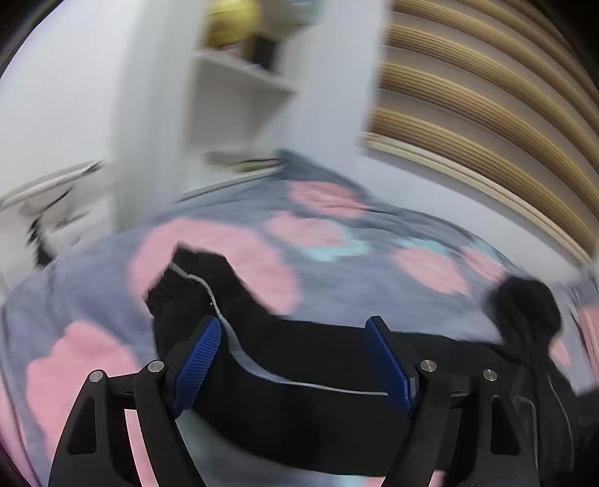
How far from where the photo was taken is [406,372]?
6.9 centimetres

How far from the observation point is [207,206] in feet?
1.751

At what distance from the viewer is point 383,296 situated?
1.339 feet

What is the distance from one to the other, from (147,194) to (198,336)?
1.566 feet

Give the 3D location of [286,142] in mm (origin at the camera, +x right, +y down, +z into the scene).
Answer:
(-41, -493, 922)

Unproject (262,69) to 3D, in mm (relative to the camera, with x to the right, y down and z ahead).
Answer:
(-128, -717, 671)

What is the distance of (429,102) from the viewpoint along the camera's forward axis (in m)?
0.595

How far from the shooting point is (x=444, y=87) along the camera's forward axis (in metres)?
0.538

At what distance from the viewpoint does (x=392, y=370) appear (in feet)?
0.250

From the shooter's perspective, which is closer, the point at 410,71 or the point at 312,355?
the point at 312,355

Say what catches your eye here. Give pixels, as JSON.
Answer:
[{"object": "blurred jacket sleeve", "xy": [210, 289]}]

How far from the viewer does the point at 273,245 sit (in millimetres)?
487

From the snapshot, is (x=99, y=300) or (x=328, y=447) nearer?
(x=328, y=447)

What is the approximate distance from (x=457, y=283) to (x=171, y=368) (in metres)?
0.634

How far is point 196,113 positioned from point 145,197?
0.409 m

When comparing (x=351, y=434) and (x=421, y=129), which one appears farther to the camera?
(x=421, y=129)

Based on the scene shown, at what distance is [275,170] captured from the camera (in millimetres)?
905

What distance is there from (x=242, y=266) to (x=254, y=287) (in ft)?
0.174
